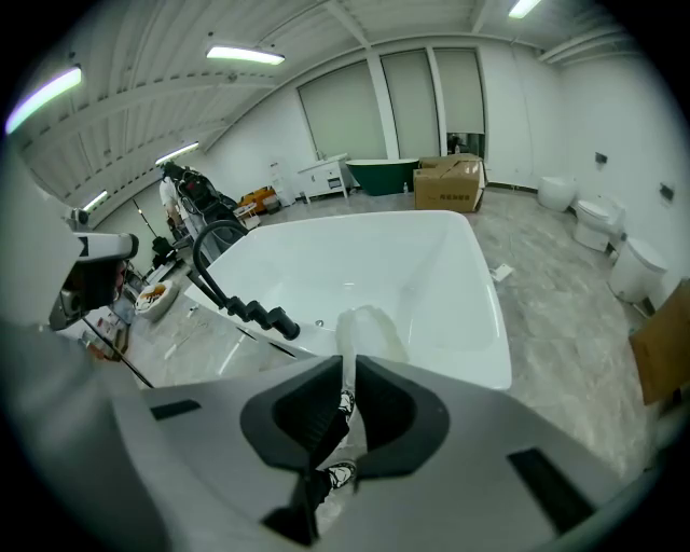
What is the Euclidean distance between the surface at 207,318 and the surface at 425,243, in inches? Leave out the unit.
83.6
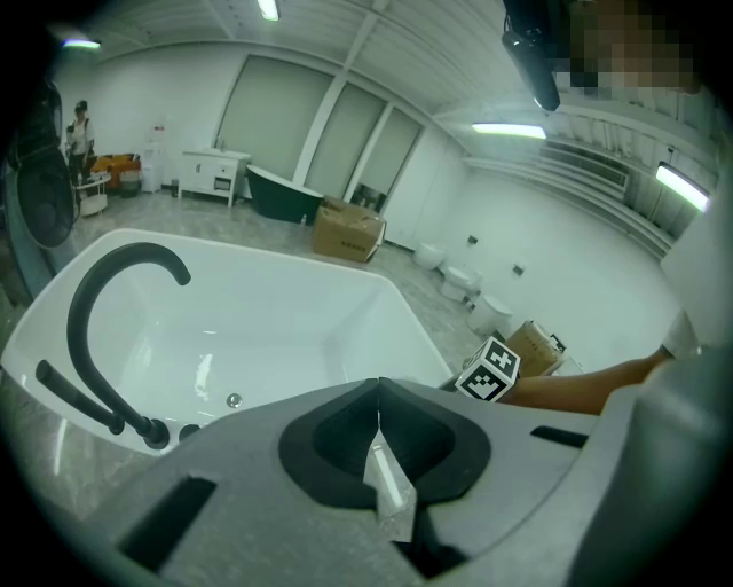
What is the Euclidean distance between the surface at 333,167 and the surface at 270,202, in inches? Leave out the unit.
54.7
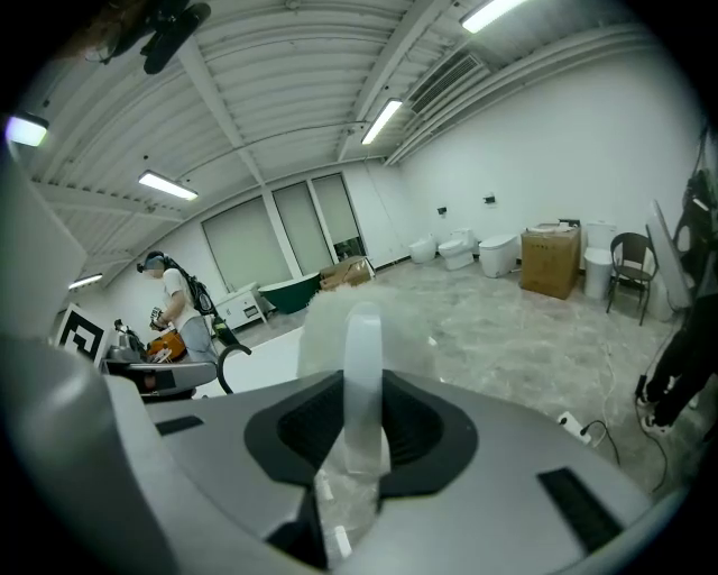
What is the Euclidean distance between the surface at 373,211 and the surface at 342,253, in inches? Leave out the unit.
50.0
